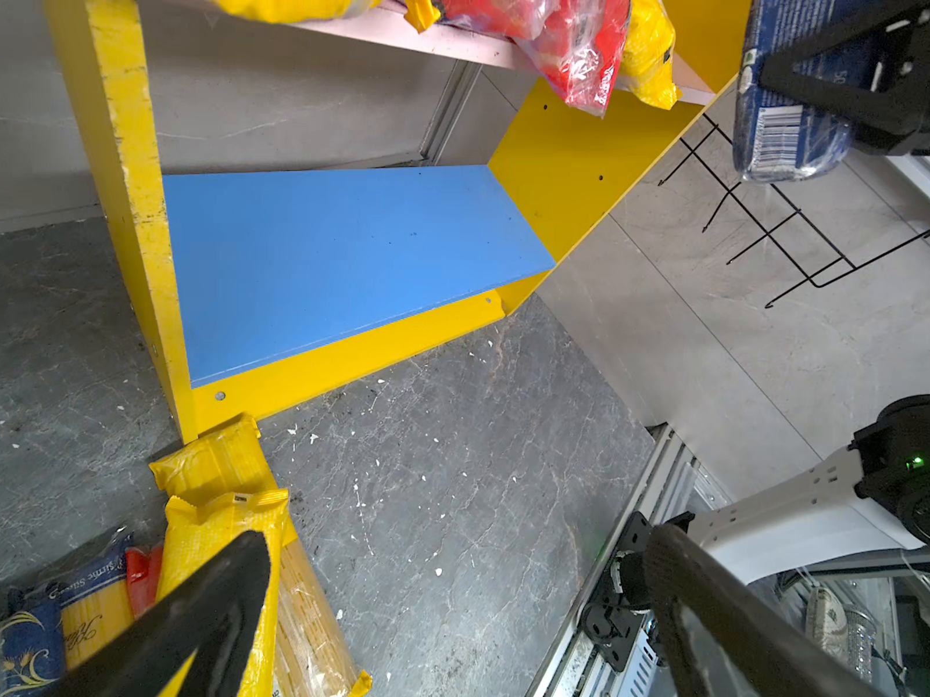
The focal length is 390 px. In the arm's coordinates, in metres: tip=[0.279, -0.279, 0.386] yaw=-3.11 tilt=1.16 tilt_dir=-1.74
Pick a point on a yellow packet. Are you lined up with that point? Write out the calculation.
Yellow packet: pixel (201, 528)
Where the gripper would land if lowered straight down: (291, 622)
Offset right in the image ≈ -0.085 m
Offset up in the image ≈ 0.055 m
Image right, in the arm's axes = (cos(yaw), sin(yaw)) = (cos(-3.11), sin(-3.11)) = (-1.000, -0.032)
Image up, in the arm's axes = (-sin(yaw), cos(yaw)) = (0.032, -1.000)
Move = offset right * image right + offset up * image up = -0.085 * (-1.000, -0.032) + 0.055 * (0.032, -1.000) = (0.087, -0.052) m
New position = tip + move = (0.279, -0.279) + (0.087, -0.052) = (0.366, -0.331) m
Distance to move = sqrt(0.087^2 + (-0.052)^2) = 0.101 m
Lined up (within 0.02 m)? 0.101 >= 0.02, so no
